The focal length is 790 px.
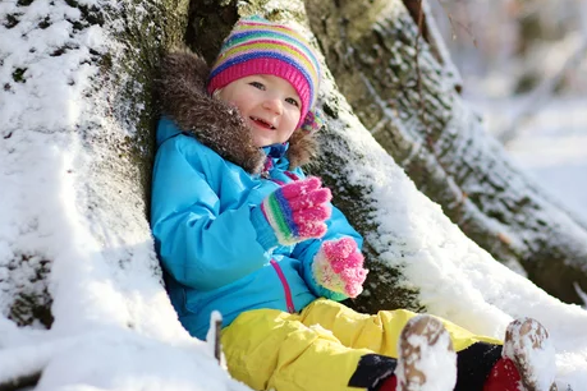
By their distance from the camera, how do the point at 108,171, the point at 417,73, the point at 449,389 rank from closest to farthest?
the point at 449,389
the point at 108,171
the point at 417,73

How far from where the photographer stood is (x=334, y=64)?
3.57 m

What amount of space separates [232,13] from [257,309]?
1.18 meters

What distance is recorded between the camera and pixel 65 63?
85.8 inches

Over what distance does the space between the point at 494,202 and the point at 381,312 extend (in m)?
1.68

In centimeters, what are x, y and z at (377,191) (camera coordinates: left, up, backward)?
(-31, 2, -288)

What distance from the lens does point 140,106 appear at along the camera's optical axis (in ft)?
7.73

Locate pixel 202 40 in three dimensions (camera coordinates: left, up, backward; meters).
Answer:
(0.33, 0.56, -2.89)

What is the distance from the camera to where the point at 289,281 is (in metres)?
2.38

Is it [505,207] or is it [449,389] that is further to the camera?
[505,207]

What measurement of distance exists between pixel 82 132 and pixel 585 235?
2.68 metres

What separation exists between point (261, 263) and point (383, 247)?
0.78m

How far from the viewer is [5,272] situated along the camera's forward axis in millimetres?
1888

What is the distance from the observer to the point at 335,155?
9.53 feet

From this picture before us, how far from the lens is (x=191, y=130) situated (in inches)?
94.7

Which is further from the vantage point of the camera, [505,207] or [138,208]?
[505,207]

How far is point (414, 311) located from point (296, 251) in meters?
0.48

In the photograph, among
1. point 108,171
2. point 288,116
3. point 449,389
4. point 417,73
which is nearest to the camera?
point 449,389

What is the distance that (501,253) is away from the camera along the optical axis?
3679 mm

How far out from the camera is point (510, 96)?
64.9 feet

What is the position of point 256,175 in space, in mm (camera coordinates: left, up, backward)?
(117, 63, -2529)

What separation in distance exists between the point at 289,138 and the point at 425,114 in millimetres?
1243

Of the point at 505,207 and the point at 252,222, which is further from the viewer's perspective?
the point at 505,207
